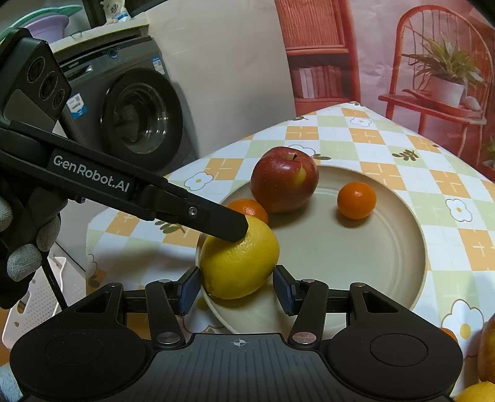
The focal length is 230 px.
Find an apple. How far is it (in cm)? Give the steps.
Position in the image: (284, 177)
Edge pixels: (262, 156), (306, 202)
Span in the image = √((306 − 262)² + (202 − 156)²) = 64 px
Physical span ≈ 5.8 cm
Distance = focal length × physical span / span in the image = 230 × 5.8 / 64 = 20.8 cm
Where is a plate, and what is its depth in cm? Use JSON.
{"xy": [380, 250], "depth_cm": 17.4}
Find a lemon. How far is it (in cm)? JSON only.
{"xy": [234, 270], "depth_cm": 14.5}
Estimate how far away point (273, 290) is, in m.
0.18
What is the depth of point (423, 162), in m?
0.25
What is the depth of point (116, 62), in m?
0.69
